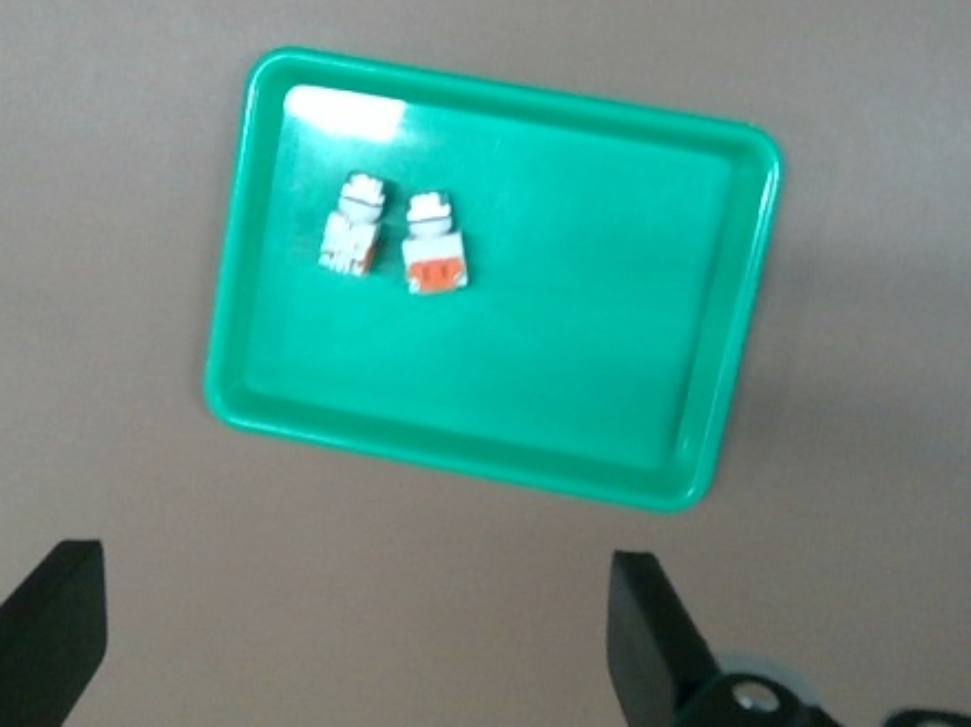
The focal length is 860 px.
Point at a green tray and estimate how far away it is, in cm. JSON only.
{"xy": [573, 376], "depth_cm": 57.1}
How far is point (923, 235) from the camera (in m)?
0.54
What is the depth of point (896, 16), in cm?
52.5
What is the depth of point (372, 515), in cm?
59.4
